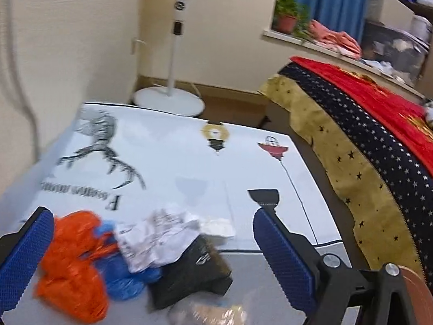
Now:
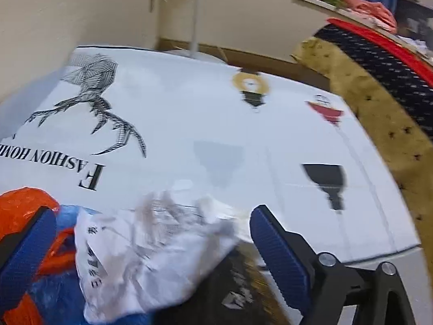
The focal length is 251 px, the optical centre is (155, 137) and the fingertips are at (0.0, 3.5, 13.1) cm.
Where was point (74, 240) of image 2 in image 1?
[114, 237]
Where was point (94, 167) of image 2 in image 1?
[114, 196]
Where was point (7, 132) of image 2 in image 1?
[46, 172]
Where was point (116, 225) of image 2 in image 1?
[138, 227]
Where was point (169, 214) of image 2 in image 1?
[166, 219]
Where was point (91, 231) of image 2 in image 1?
[122, 233]
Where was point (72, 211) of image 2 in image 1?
[107, 223]
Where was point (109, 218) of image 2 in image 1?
[132, 224]
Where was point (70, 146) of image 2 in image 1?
[96, 183]
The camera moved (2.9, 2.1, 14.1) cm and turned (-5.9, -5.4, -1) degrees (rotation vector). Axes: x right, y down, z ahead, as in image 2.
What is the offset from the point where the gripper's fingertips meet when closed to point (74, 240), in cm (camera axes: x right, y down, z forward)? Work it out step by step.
Same point in image 1: (114, 237)
Lens distortion: significant, but it mostly cancels in the depth
Without the rotation = (114, 237) rotated by (5.9, 5.4, 1) degrees = (138, 207)
Shift in x = 138 − 74 = 64 px
Pixels from centre = 138 − 155 = -17 px
Depth = (focal length × move right − pixels from centre × move ahead) ÷ shift = (251 × 2.9 − (-17) × 14.1) ÷ 64 = (727.9 − (-239.7)) ÷ 64 = 967.6 ÷ 64 = 15.1 cm
Right of the camera ≈ -5.4 cm
Down from the camera ≈ 6.9 cm
Offset = (right, down, depth) − fingertips = (-5.4, 6.9, 15.1) − (0.0, 3.5, 13.1) = (-5.4, 3.4, 2.0) cm
Between the fingers? no
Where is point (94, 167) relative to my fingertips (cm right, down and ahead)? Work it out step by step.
Same point in image 1: (114, 196)
Lens distortion: small
Without the rotation = (114, 196) rotated by (5.9, 5.4, 1) degrees = (138, 168)
Shift in x = 138 − 94 = 44 px
Pixels from centre = 138 − 155 = -17 px
Depth = (focal length × move right − pixels from centre × move ahead) ÷ shift = (251 × 2.9 − (-17) × 14.1) ÷ 44 = (727.9 − (-239.7)) ÷ 44 = 967.6 ÷ 44 = 22.0 cm
Right of the camera ≈ -5.5 cm
Down from the camera ≈ 2.6 cm
Offset = (right, down, depth) − fingertips = (-5.5, 2.6, 22.0) − (0.0, 3.5, 13.1) = (-5.5, -0.9, 8.9) cm
Between the fingers? no
